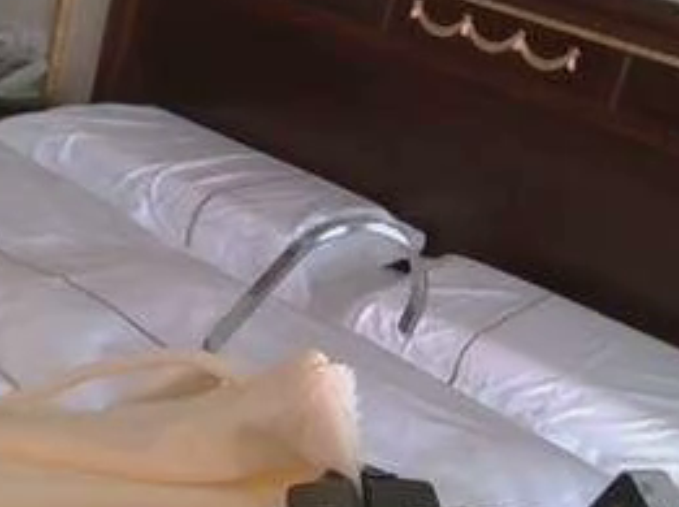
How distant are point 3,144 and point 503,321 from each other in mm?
965

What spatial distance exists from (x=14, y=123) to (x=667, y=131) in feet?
4.063

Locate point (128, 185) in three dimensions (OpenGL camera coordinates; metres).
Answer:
(-0.394, 0.126, -1.905)

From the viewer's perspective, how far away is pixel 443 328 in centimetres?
153.4

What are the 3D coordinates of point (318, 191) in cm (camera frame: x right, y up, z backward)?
(-4.2, 12.2, -202.3)

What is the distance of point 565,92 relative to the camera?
1.837 meters

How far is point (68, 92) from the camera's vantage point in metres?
2.588

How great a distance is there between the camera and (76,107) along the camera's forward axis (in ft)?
6.959

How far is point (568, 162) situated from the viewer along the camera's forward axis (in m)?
1.851

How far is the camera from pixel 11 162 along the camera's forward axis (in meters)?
1.771

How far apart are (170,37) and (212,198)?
25.27 inches

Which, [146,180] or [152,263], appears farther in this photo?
[146,180]

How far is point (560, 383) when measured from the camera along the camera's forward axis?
1453mm

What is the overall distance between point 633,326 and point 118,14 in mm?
1363

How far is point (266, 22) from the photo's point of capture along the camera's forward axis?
218.1cm

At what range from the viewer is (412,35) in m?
1.991

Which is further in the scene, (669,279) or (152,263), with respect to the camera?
(669,279)

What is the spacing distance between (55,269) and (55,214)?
0.239m

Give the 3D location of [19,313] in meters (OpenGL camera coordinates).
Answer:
(-0.381, -0.071, -1.206)

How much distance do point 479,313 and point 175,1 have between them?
1.137 metres
